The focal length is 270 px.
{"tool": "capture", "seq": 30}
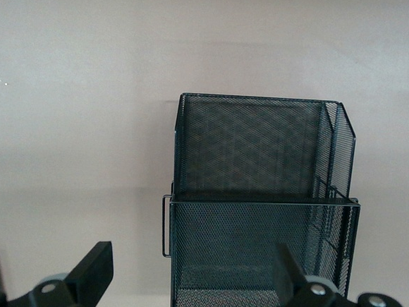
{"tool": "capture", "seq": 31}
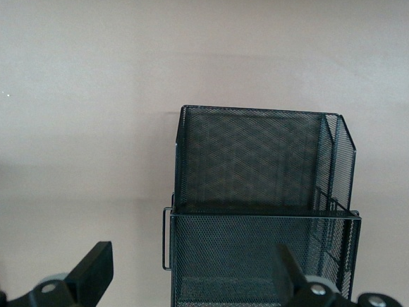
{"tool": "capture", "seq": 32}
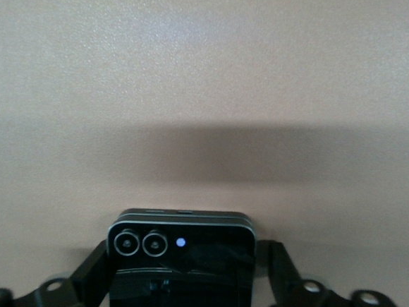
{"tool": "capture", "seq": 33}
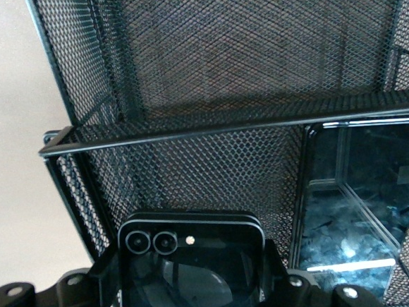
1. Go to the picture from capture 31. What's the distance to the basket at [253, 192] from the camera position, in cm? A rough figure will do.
49 cm
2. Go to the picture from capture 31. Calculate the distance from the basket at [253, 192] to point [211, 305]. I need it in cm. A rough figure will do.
20 cm
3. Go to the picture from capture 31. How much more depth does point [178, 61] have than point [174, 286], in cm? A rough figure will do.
8 cm
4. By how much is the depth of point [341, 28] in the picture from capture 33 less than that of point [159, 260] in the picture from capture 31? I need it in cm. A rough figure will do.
28 cm
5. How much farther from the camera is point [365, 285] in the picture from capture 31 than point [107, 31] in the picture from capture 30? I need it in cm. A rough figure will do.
8 cm
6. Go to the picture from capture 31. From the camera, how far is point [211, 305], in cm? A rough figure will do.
44 cm
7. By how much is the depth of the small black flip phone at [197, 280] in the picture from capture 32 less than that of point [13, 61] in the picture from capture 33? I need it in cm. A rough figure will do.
11 cm
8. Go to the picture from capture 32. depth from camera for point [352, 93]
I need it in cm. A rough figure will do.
13 cm
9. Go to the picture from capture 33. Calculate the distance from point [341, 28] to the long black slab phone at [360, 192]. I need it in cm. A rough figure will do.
16 cm
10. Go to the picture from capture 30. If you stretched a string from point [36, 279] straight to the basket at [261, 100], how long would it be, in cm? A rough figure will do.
54 cm
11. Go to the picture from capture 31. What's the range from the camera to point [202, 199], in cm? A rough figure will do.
50 cm
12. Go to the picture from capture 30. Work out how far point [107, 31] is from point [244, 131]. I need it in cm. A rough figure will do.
28 cm
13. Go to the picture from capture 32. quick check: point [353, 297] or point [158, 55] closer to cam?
Point [353, 297]
